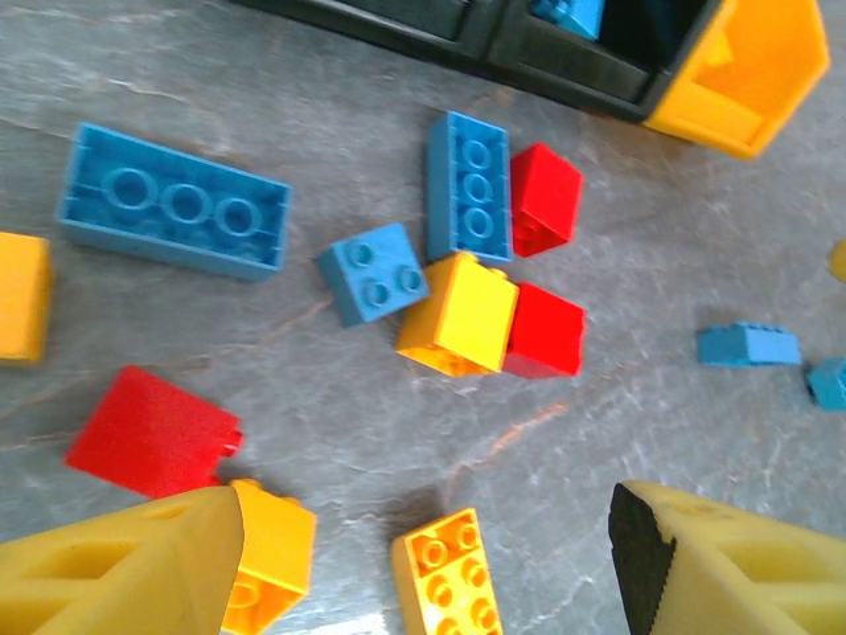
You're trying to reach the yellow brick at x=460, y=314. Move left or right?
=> Should be right.
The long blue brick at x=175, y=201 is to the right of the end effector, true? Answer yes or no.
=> no
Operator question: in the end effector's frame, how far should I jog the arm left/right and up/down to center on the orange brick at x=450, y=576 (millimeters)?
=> The sideways and vertical offset from the gripper's axis to the orange brick at x=450, y=576 is 10 mm right and 99 mm down.
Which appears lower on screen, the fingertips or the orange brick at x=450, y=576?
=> The orange brick at x=450, y=576 is lower in the photo.
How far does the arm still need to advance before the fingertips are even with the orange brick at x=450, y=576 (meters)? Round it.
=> 0.06 m or so.
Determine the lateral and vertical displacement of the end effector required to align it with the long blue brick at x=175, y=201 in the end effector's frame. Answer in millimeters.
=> Move the gripper 80 mm left and 34 mm up.
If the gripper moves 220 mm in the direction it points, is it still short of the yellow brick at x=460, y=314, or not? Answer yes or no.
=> no
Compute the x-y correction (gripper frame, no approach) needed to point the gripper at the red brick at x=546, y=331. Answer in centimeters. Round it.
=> To line the gripper up with the red brick at x=546, y=331 in its own frame, it should move 5 cm right and 3 cm down.
